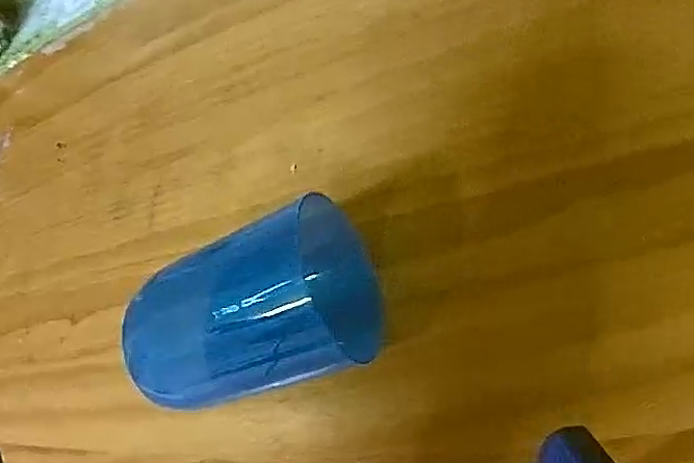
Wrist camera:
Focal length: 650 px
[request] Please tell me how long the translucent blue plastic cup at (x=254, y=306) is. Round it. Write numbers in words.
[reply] Eleven centimetres
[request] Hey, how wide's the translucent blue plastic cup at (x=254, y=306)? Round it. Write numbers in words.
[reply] Six centimetres
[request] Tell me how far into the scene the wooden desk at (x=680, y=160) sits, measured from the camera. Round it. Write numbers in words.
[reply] Twenty-two centimetres
